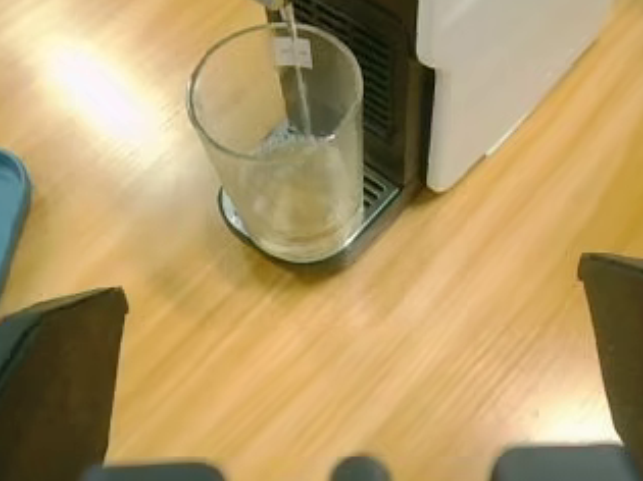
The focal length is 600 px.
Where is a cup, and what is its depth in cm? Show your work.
Pixel: (276, 94)
Opposite edges: (275, 23), (275, 255)
Apparent size = 255 - 23 = 232 px
Real size ≈ 10.4 cm
Depth = focal length × real size / apparent size = 600 × 10.4 / 232 = 26.9 cm
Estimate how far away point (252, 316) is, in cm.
32.6
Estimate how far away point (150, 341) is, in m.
0.323
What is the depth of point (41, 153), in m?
0.378
